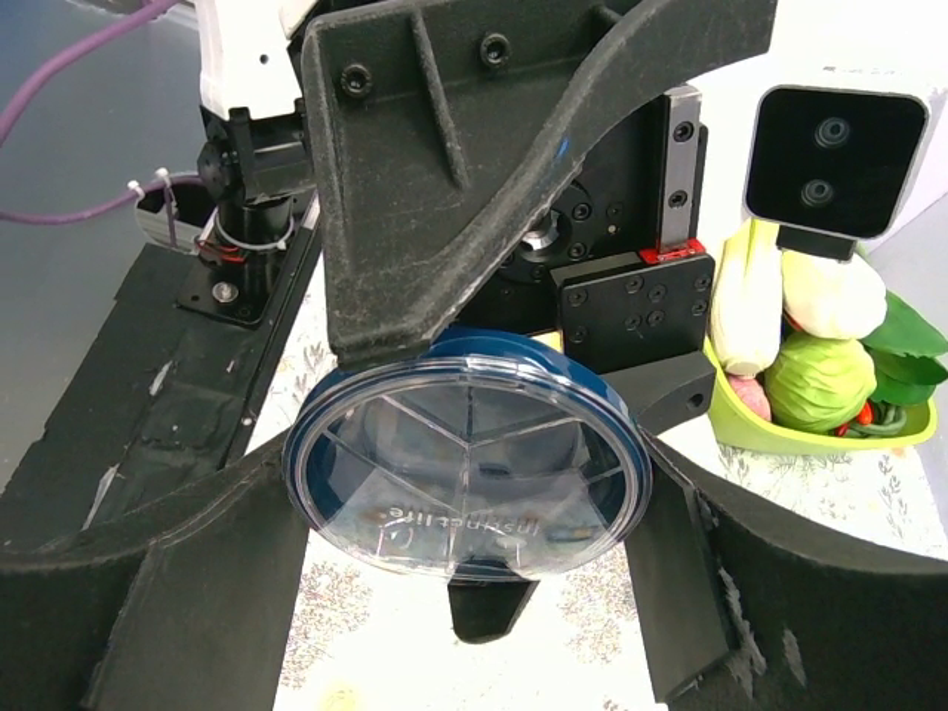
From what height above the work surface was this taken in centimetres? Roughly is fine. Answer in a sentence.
It's 43 cm up.
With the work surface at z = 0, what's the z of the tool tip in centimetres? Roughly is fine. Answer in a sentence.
The tips are 30 cm up.
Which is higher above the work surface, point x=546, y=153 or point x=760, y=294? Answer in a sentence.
It's point x=546, y=153.
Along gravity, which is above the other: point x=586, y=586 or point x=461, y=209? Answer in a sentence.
It's point x=461, y=209.
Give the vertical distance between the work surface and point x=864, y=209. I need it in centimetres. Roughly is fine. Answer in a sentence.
It's 36 cm up.
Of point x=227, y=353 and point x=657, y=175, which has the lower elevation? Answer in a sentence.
It's point x=227, y=353.
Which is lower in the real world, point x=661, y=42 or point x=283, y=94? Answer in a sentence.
It's point x=283, y=94.
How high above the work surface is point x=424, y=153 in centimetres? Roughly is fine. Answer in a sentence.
It's 37 cm up.
